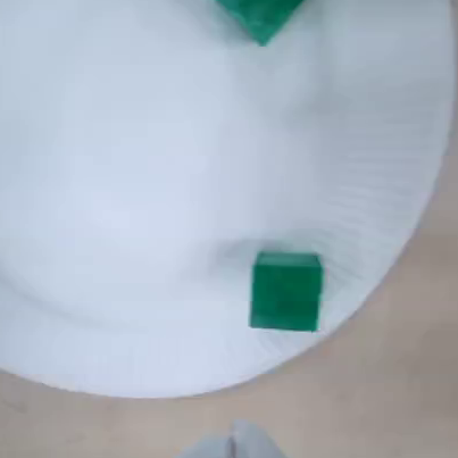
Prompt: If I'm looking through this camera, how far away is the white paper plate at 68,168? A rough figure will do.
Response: 18 centimeters

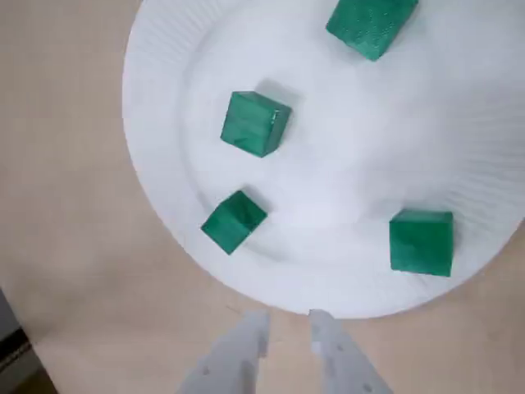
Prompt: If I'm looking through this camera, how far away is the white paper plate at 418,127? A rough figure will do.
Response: 17 centimeters

